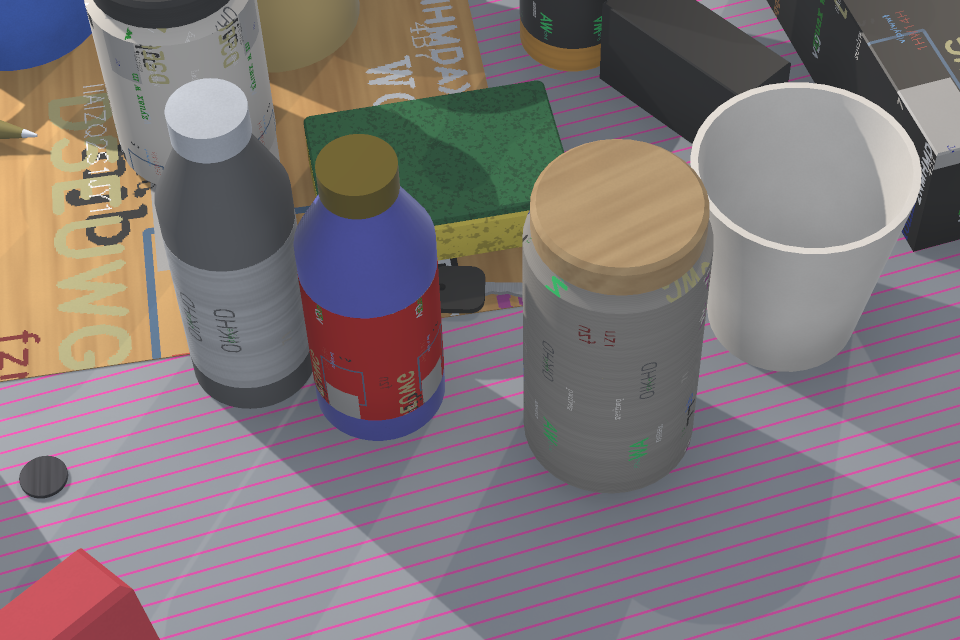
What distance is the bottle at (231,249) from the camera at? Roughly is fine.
Maybe 73 cm.
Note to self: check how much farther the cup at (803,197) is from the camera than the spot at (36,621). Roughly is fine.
Roughly 34 cm.
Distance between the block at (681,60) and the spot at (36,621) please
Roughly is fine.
Somewhere around 46 cm.
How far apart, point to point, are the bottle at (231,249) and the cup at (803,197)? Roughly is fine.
approx 25 cm
